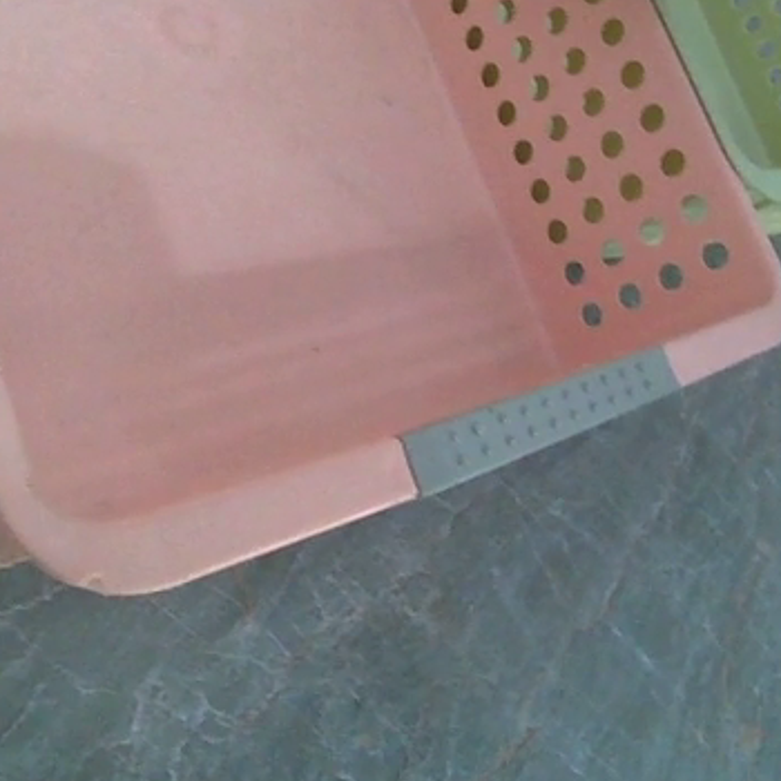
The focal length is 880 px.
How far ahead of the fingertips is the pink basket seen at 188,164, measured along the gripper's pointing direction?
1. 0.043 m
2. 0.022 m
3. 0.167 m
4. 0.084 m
3.
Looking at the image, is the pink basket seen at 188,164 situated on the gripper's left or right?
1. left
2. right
1.
